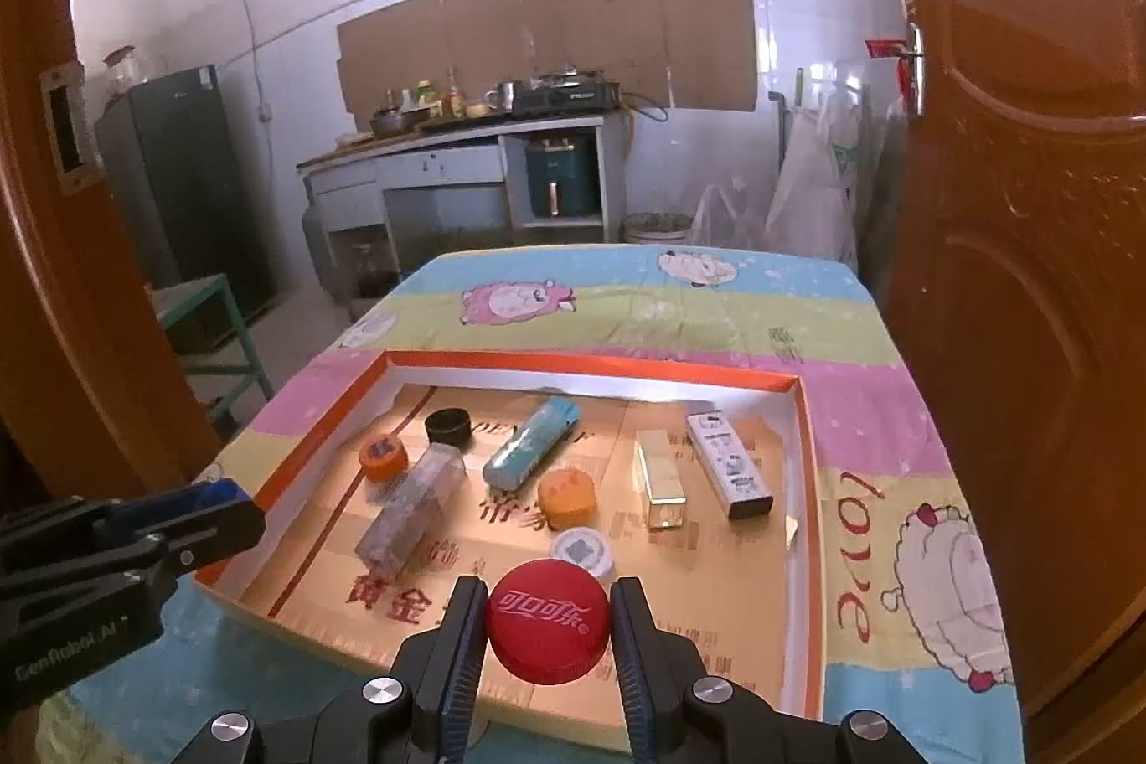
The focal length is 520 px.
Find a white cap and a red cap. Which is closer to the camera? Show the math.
White cap: pixel (584, 550), depth ≈ 23.5 cm
Red cap: pixel (548, 622), depth ≈ 11.5 cm
Comparison: 11.5 < 23.5
Closer: red cap
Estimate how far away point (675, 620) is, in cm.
21.7
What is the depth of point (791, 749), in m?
0.063
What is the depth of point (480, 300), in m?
0.512
